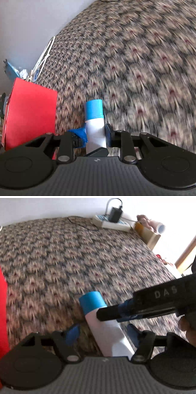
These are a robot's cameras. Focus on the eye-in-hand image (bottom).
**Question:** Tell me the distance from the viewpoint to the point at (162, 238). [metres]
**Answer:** The point at (162, 238) sits about 0.704 metres away.

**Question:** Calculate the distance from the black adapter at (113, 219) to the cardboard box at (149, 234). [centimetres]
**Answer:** Somewhere around 18.4 centimetres.

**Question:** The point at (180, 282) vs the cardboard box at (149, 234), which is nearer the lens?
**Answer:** The point at (180, 282) is in front.

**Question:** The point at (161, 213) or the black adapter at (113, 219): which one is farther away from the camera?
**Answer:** The point at (161, 213), I'd say.

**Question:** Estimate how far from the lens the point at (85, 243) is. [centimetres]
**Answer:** It's roughly 29.8 centimetres from the lens.

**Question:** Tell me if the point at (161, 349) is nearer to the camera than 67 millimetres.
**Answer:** no

